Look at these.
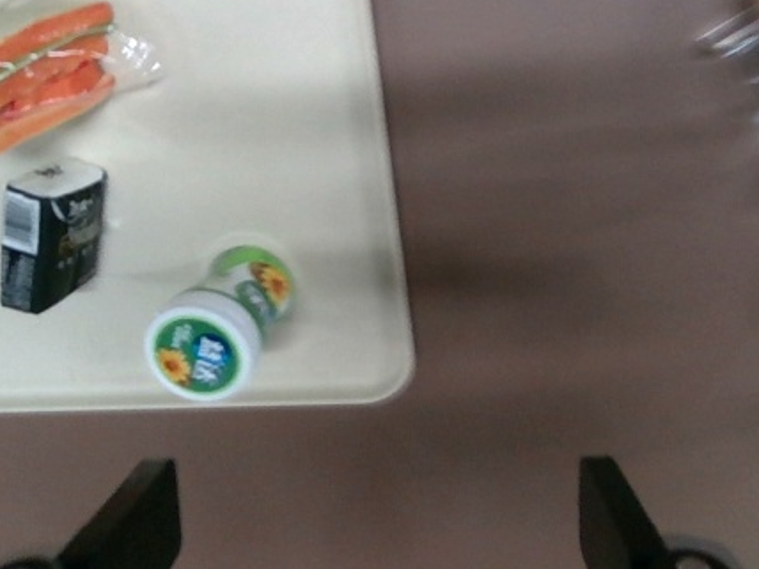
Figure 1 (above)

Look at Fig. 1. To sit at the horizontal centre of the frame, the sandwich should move right.
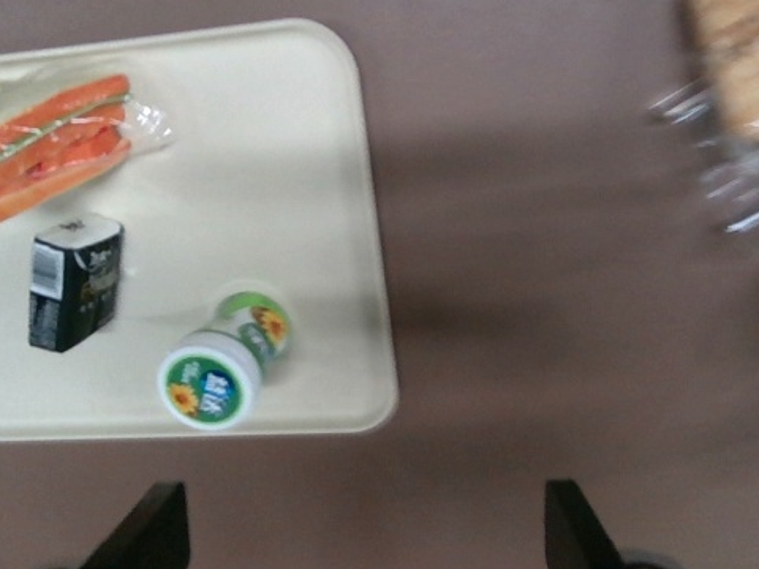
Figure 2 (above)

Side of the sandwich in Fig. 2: left.
